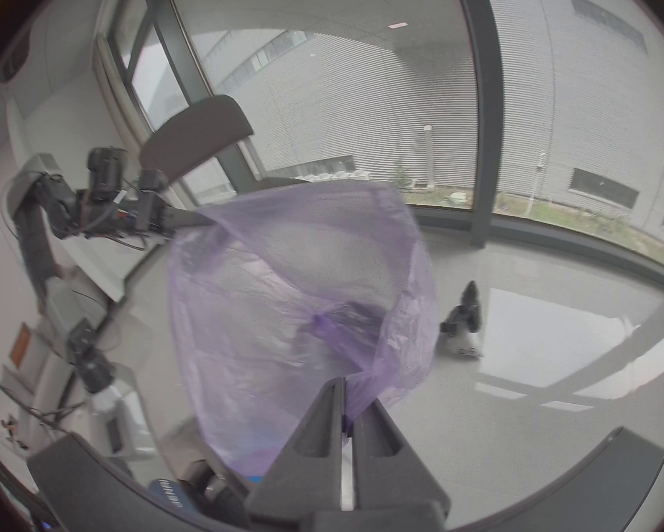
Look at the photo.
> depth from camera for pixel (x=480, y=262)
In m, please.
0.613 m
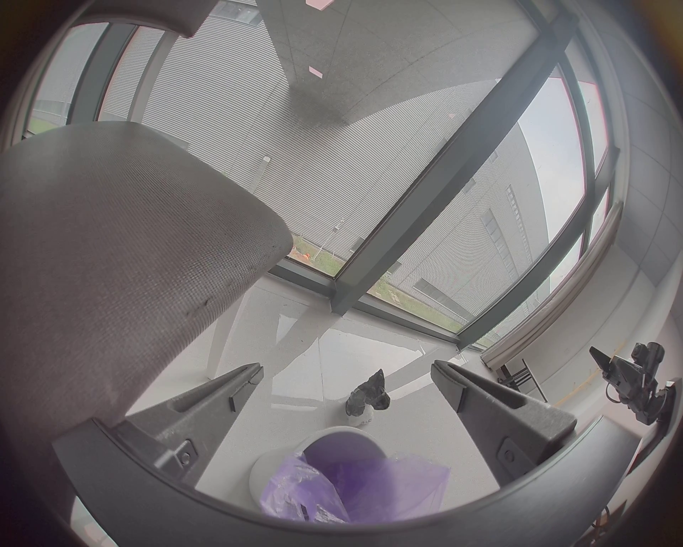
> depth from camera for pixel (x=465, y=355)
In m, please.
1.491 m
